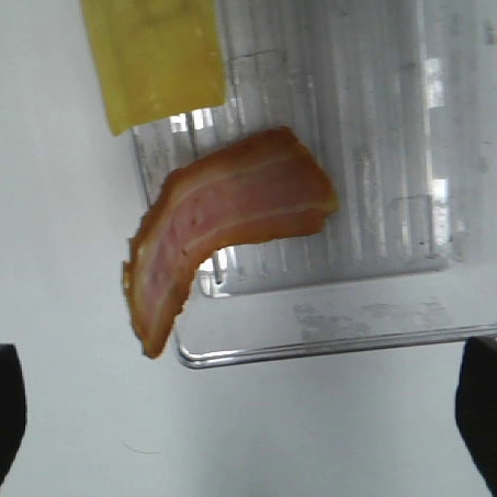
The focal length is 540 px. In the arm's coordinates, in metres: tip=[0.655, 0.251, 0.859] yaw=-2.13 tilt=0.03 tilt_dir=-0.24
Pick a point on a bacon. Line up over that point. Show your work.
Bacon: at (260, 190)
Spot straight below the gripper: (238, 215)
Error right in the image ≈ 0.010 m
Error up in the image ≈ 0.011 m
Image right, in the arm's axes = (cos(yaw), sin(yaw)) = (cos(-2.13), sin(-2.13)) = (-0.531, -0.848)
Image up, in the arm's axes = (-sin(yaw), cos(yaw)) = (0.848, -0.531)
Move = error right × image right + error up × image up = 0.010 × (-0.531, -0.848) + 0.011 × (0.848, -0.531) = (0.004, -0.014) m
New position = tip + move = (0.655, 0.251) + (0.004, -0.014) = (0.659, 0.237) m
Length of the move = √(0.004² + (-0.014)²) = 0.015 m
Lined up to begin with (within 0.02 m)? 0.015 < 0.02, so yes
